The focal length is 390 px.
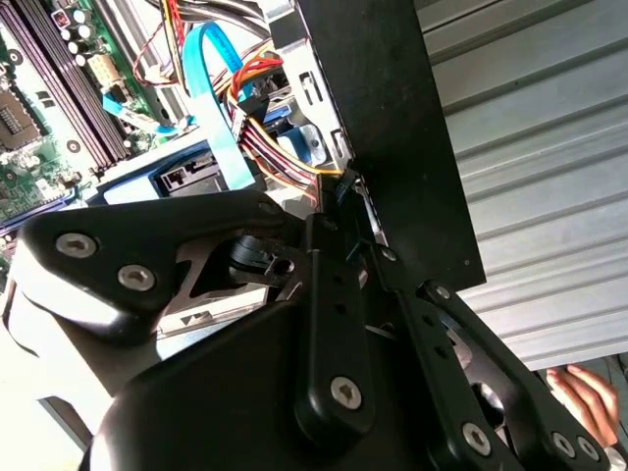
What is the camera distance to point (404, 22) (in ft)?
0.426

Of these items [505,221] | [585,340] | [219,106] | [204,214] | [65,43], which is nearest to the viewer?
[204,214]

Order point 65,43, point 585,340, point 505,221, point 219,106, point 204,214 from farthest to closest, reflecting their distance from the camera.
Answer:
point 585,340 > point 505,221 > point 65,43 > point 219,106 > point 204,214

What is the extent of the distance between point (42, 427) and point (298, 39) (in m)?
0.567

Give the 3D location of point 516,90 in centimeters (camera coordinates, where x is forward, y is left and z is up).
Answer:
(29.6, -15.7, 11.0)

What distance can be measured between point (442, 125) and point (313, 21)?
0.059 meters

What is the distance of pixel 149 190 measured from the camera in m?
0.186

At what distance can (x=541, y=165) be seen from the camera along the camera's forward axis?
0.320 meters

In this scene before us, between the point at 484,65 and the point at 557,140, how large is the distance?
0.088m

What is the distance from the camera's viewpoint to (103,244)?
2.98 inches

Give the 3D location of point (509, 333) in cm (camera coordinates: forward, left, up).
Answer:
(39.8, -20.4, -10.3)

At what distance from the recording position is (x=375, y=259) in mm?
119

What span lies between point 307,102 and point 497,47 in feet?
0.692

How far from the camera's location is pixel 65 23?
0.280 meters

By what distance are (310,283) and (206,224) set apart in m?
0.030

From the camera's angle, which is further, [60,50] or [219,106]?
[60,50]

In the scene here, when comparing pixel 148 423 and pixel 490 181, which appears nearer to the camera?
pixel 148 423

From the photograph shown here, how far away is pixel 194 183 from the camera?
0.186 meters

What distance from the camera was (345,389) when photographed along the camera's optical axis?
67 mm

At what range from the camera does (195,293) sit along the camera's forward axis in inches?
4.24

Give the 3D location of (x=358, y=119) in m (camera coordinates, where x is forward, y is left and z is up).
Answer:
(0.145, -0.017, 0.043)

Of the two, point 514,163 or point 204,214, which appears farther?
point 514,163

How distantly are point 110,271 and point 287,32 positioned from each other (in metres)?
0.108
